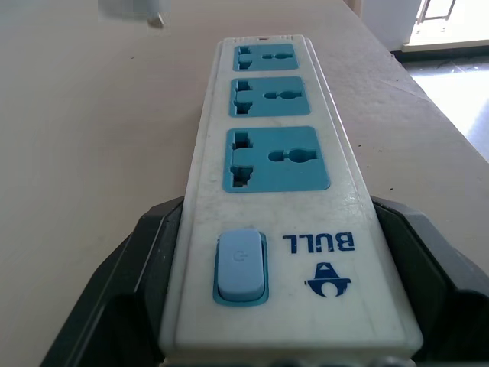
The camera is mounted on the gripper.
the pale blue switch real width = 1.1 cm
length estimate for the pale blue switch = 1.8 cm
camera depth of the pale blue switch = 7.2 cm
